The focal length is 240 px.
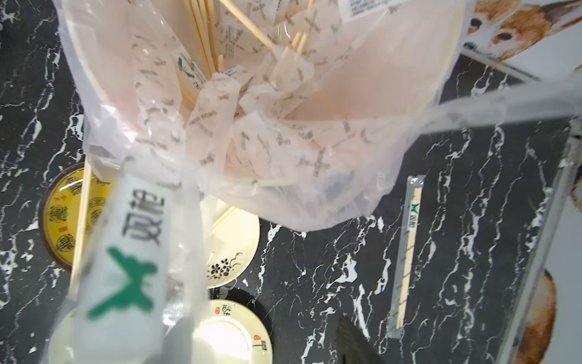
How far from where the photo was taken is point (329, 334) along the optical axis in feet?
1.172

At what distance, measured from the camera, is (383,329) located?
369 mm

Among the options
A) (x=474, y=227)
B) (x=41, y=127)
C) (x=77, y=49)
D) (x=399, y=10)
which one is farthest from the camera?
(x=474, y=227)

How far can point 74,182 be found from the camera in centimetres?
30.7

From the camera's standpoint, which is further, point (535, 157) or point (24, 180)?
point (535, 157)

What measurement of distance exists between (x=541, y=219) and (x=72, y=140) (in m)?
0.721

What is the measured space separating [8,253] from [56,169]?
0.130 metres

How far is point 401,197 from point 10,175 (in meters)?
0.576

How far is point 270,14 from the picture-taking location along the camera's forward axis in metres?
0.189

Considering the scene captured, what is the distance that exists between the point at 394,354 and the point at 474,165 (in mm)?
416

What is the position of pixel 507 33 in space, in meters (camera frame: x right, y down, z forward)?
(0.313, -0.202, 0.400)

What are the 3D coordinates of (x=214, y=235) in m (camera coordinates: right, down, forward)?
(-0.112, 0.072, 0.334)

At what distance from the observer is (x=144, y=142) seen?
3.92 inches

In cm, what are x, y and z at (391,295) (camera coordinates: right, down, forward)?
(14.8, 16.1, 37.5)

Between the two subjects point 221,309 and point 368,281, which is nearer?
point 221,309

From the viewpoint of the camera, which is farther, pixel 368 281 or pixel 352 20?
pixel 368 281

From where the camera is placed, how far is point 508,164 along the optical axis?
0.416 m

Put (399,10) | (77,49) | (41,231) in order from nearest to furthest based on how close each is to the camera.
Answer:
(77,49), (399,10), (41,231)

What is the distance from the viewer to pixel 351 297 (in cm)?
36.5

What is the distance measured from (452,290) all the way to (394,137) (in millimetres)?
378

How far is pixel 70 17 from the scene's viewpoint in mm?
98

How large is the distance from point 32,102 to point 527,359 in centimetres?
86.1

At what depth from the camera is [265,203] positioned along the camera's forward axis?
121 mm
